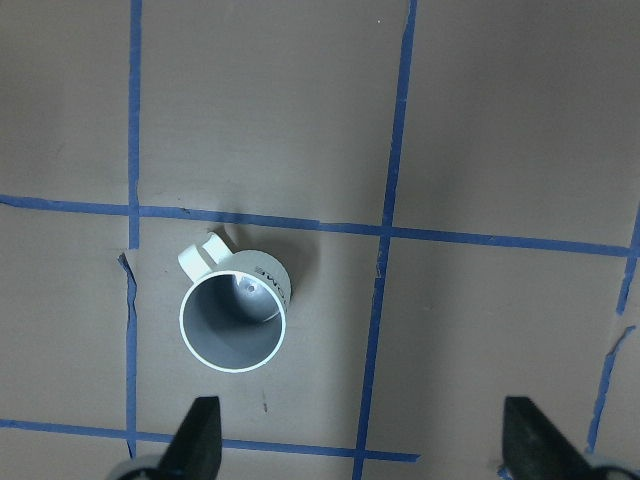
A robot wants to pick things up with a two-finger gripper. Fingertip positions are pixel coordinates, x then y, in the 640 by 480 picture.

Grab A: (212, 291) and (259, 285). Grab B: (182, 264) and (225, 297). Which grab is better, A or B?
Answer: B

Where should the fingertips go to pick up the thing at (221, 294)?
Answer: [[182, 293], [289, 283]]

